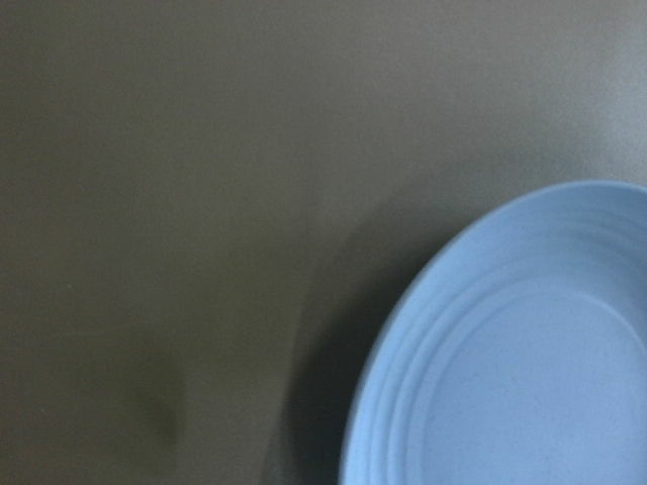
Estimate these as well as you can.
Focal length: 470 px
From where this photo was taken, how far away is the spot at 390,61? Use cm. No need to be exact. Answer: 19
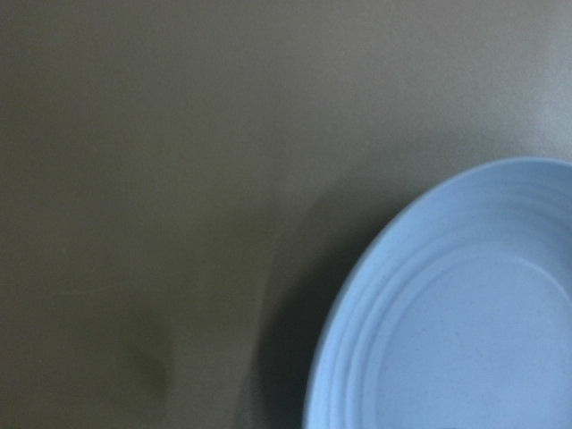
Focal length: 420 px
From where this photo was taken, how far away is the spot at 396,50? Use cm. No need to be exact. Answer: 19
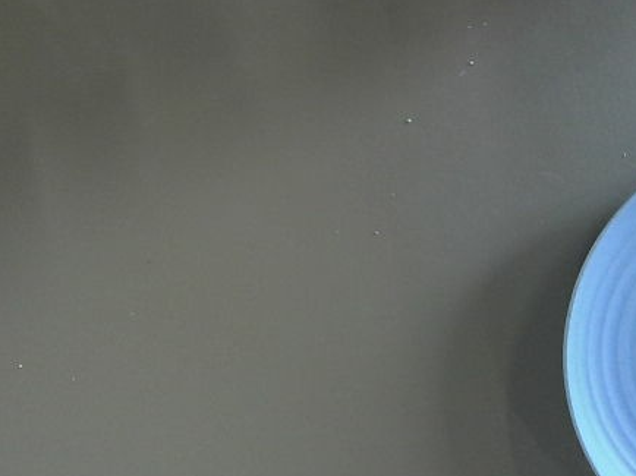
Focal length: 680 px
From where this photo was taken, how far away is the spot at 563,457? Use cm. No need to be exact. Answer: 37
